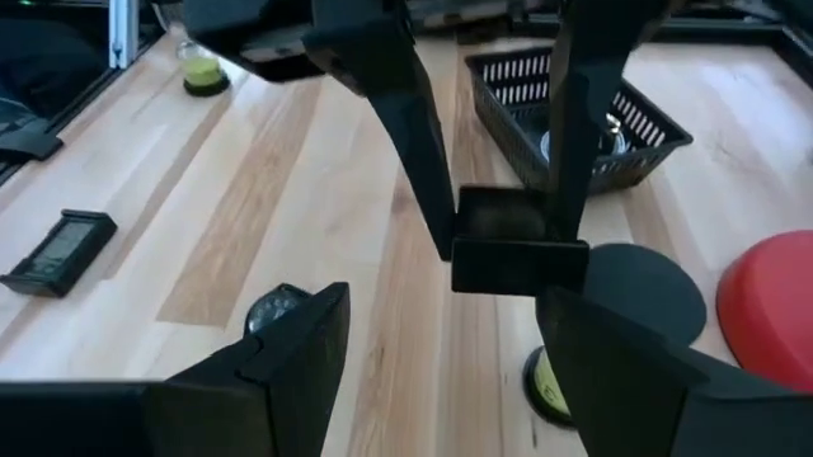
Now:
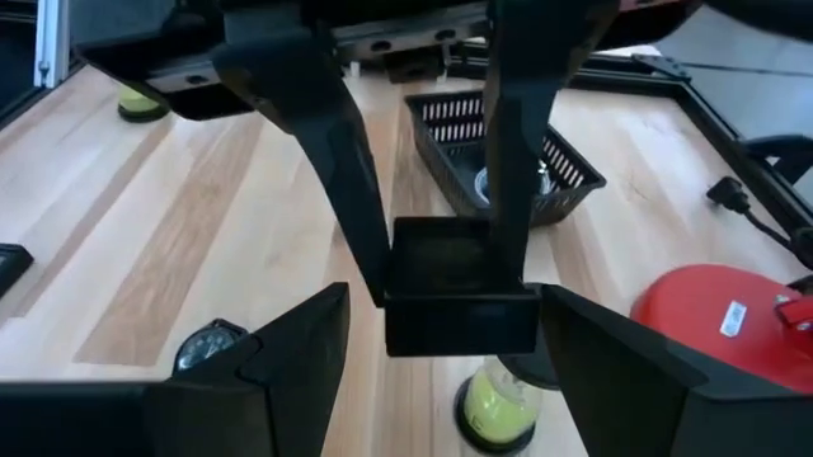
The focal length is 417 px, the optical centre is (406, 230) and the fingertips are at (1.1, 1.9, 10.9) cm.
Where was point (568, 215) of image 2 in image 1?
[646, 176]
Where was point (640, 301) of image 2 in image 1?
[732, 269]
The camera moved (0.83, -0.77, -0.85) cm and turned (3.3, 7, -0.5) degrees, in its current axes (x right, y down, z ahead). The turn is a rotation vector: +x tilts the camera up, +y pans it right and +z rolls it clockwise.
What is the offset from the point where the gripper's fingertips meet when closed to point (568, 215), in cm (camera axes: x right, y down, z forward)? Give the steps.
Same point in image 1: (646, 176)
Lens distortion: small, but there's too little parallax to triangulate reliably
Depth by eye ≈ 34.2 cm
Right of the camera = (x - centre x) · depth / focal length = (568 - 406) · 34.2 / 417 = 13.3 cm
Down from the camera = (y - centre y) · depth / focal length = (215 - 230) · 34.2 / 417 = -1.2 cm
From the fingertips = (right, down, depth) - fingertips = (13.3, -1.2, 34.2) - (1.1, 1.9, 10.9) = (12.2, -3.1, 23.3) cm
Between the fingers? no
